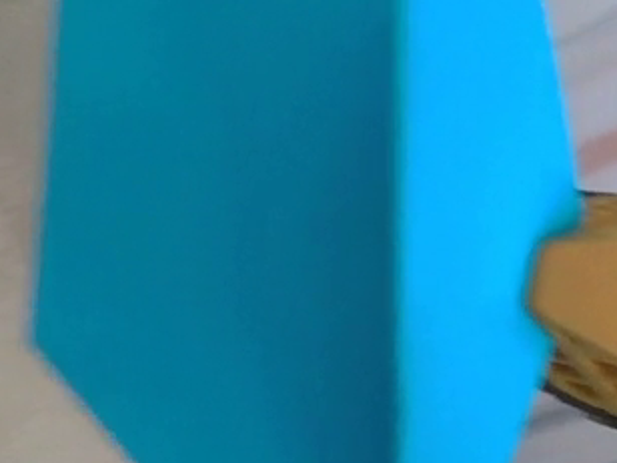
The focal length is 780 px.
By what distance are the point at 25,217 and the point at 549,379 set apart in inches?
10.35

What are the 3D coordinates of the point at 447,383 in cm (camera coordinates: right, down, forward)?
(2.7, 2.9, 14.9)

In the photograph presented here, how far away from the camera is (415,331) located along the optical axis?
0.142m

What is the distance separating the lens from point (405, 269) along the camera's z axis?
0.138m

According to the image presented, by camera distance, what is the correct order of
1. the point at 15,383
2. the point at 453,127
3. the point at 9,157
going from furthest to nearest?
1. the point at 9,157
2. the point at 15,383
3. the point at 453,127

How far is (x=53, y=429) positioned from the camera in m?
0.333

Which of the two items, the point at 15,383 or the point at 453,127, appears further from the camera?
the point at 15,383

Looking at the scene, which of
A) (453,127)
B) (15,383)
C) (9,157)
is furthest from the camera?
(9,157)

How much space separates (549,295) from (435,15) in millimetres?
64

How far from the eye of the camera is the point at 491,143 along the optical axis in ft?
0.483

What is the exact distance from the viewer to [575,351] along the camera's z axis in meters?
0.171

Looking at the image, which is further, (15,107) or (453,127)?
(15,107)

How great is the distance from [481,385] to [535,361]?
0.061 feet

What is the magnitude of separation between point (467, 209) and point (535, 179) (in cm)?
2.1

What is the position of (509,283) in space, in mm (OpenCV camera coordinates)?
(41, 11, 158)

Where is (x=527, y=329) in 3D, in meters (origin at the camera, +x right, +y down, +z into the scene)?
(0.047, 0.021, 0.164)

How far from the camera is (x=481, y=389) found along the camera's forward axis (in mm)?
156

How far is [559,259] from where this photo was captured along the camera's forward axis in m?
0.161

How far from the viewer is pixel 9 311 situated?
34.0 cm

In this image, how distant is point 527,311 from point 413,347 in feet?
0.115

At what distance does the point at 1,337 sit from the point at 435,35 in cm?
26.0

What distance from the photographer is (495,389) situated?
15.9cm
